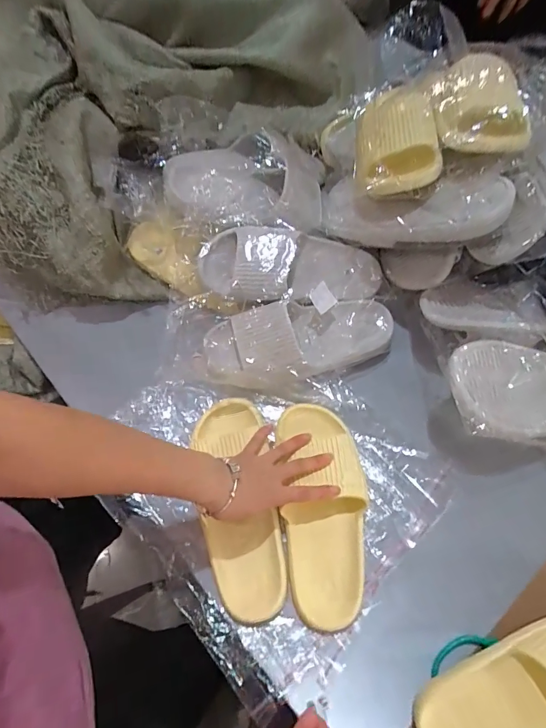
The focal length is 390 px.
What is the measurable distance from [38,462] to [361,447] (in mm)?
378

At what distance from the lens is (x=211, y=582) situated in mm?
465

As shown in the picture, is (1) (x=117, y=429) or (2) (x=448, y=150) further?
(2) (x=448, y=150)

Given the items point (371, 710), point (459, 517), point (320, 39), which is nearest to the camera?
point (371, 710)

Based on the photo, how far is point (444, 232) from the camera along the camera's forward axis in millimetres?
467

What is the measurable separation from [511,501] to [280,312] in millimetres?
378

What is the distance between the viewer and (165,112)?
0.514 metres

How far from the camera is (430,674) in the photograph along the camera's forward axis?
16.72 inches

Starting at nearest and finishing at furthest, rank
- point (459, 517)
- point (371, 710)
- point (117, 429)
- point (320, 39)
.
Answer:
point (117, 429) → point (371, 710) → point (459, 517) → point (320, 39)

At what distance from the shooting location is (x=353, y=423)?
0.527 meters

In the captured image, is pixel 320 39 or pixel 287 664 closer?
pixel 287 664

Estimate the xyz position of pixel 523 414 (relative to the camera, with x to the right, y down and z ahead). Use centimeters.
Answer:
(29.3, 5.8, 45.5)

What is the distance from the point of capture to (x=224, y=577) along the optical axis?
1.478ft

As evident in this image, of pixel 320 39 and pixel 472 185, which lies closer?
pixel 472 185

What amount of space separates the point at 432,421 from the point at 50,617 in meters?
0.477

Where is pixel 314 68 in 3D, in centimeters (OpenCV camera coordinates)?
(7.6, -53.6, 70.6)

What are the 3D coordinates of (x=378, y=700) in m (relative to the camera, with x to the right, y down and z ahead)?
(0.115, 0.365, 0.423)

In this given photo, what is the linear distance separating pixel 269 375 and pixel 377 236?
243 mm

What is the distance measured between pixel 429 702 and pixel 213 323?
0.490 meters

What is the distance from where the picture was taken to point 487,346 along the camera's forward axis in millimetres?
459

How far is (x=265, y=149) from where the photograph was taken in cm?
58.4

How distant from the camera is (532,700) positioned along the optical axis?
0.368 meters

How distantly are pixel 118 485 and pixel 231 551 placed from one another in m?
0.207
